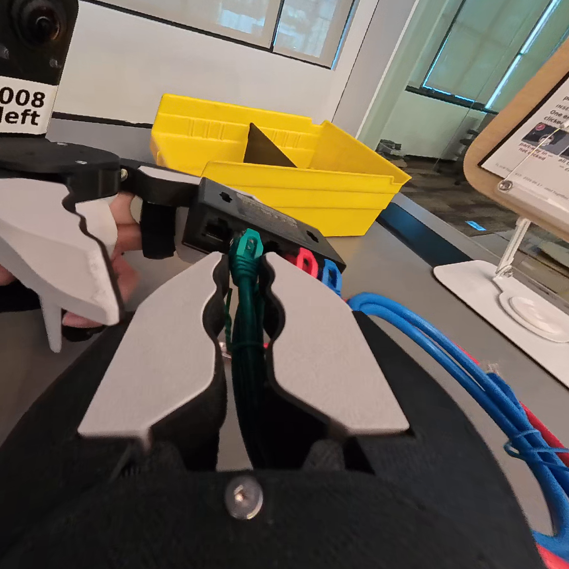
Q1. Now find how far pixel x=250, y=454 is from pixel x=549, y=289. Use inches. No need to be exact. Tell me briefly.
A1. Measured in 3D, the distance from pixel x=549, y=289 to pixel x=250, y=454 is 118 inches.

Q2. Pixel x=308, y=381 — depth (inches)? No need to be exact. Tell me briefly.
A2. Measured from the camera, pixel x=308, y=381 is 3 inches away.

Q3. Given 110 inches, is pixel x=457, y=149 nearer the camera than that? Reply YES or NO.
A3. NO

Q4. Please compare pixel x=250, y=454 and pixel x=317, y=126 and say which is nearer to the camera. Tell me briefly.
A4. Measured from the camera, the closer of pixel x=250, y=454 and pixel x=317, y=126 is pixel x=250, y=454.

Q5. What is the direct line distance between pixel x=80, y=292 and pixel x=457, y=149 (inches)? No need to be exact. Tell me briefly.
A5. A string stretched from pixel x=80, y=292 to pixel x=457, y=149 would measure 230 inches.

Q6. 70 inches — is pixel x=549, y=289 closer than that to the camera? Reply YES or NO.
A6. NO

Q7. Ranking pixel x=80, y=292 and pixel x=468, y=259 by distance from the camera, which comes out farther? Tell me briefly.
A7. From the camera's viewpoint, the farther of pixel x=80, y=292 and pixel x=468, y=259 is pixel x=468, y=259.

